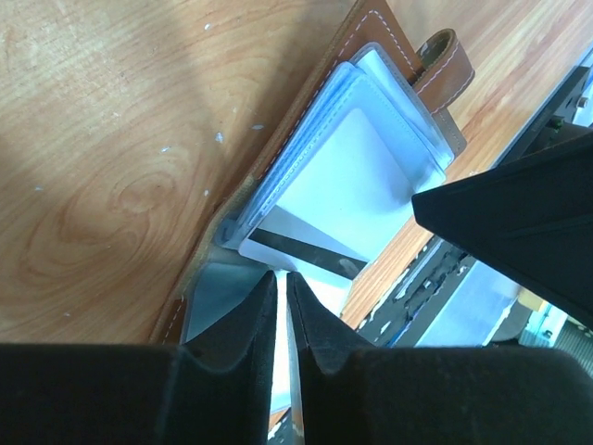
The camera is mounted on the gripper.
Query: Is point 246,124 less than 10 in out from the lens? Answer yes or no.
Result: Yes.
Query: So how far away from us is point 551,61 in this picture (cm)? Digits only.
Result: 31.7
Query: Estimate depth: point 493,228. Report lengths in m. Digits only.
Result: 0.142
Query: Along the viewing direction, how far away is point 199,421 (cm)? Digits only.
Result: 4.4
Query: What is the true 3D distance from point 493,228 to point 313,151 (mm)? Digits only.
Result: 72
